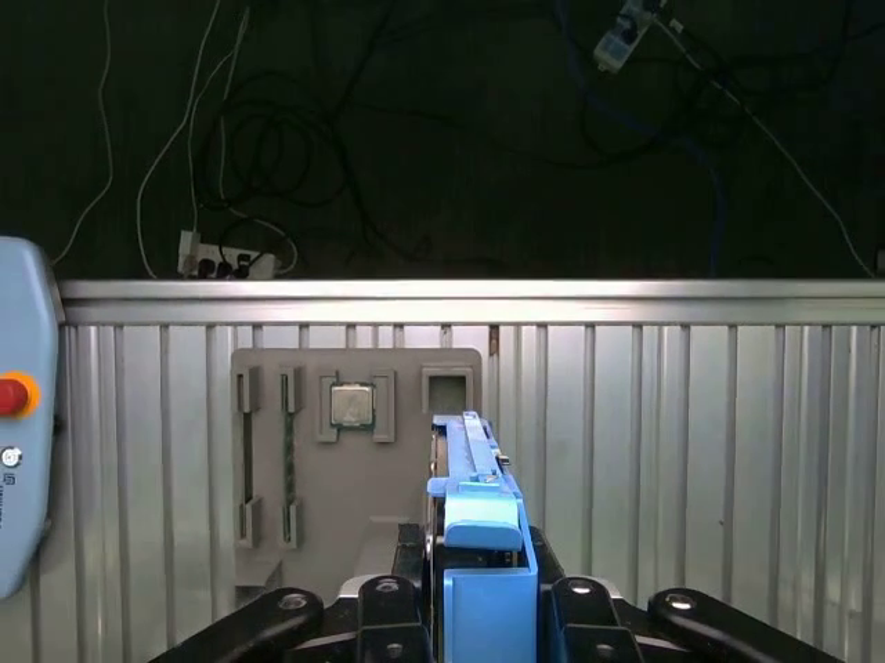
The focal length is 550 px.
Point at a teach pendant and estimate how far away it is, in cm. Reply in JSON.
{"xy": [21, 430], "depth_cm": 43.0}
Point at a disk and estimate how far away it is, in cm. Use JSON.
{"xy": [473, 486], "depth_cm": 13.7}
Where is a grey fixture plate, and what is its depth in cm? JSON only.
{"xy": [278, 471], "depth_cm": 45.3}
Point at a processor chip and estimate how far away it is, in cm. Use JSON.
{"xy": [353, 404], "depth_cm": 44.1}
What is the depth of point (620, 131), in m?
1.279
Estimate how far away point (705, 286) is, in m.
0.452
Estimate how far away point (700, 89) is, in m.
1.269
